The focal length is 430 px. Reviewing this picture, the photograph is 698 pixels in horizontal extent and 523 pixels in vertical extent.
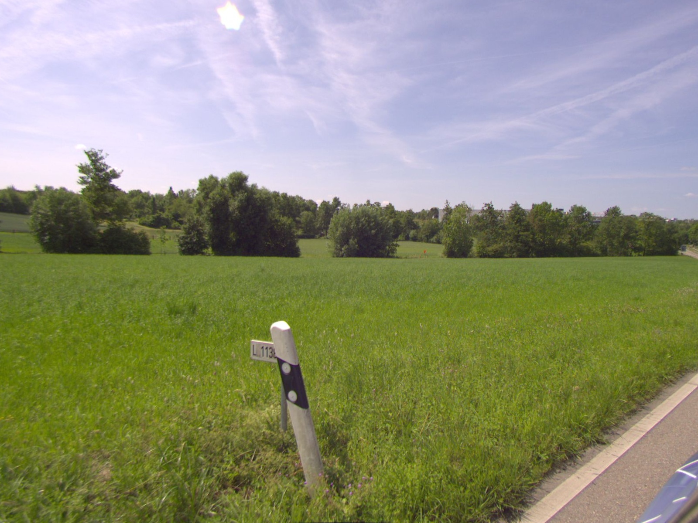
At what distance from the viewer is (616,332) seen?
721cm

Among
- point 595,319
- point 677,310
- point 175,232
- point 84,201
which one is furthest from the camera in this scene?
point 175,232

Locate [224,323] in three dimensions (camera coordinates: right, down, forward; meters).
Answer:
(-2.03, 0.97, 7.03)

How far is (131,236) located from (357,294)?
193ft

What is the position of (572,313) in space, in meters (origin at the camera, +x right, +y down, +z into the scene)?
(5.04, 1.12, 9.88)

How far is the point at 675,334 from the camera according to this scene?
7034 mm

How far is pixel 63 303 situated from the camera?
8380 millimetres

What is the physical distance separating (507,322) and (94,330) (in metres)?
6.86

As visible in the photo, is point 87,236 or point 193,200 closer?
point 87,236

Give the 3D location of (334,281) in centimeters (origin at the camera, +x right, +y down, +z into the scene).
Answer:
(-55, 74, 1633)

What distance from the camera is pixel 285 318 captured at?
773 centimetres

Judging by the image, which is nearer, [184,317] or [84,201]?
[184,317]

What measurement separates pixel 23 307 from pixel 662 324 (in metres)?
12.1

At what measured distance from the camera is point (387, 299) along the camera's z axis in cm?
1085

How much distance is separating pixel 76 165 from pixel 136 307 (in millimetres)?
60041

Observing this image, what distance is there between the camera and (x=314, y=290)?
44.0ft

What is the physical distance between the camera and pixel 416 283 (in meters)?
15.6

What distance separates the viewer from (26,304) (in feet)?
28.1

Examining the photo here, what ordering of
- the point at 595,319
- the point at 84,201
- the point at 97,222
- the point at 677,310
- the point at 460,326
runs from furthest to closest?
the point at 97,222
the point at 84,201
the point at 677,310
the point at 595,319
the point at 460,326

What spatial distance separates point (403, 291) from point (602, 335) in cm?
668

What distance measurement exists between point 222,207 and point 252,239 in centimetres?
712

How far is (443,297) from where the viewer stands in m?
11.4

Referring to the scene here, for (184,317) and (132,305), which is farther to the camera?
(132,305)
